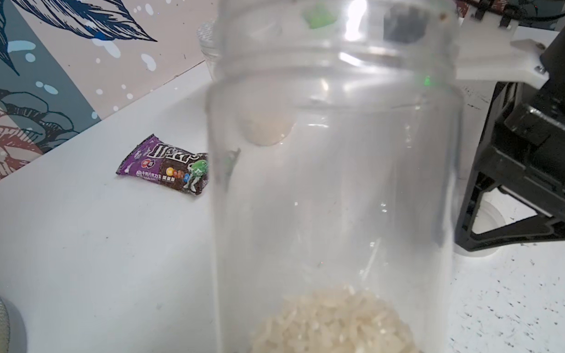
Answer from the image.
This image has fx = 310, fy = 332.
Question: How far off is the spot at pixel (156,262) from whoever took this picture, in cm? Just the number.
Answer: 30.1

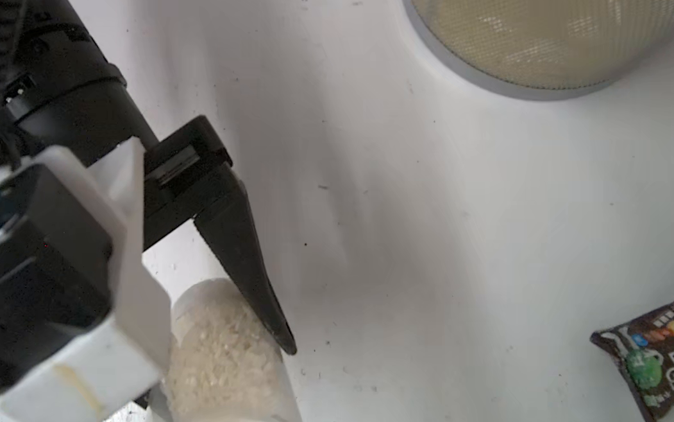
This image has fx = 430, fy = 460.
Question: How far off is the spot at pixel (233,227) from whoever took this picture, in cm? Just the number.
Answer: 15.9

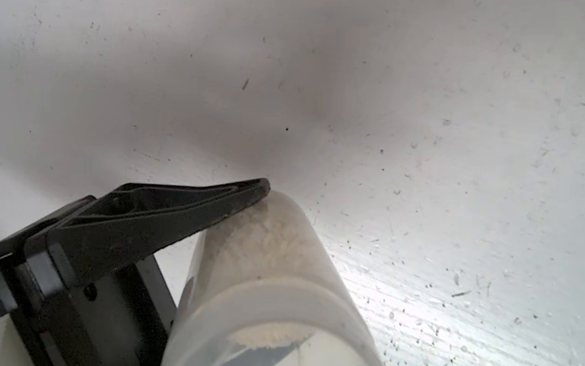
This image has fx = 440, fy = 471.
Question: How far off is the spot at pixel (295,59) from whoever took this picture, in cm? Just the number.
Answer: 29.5

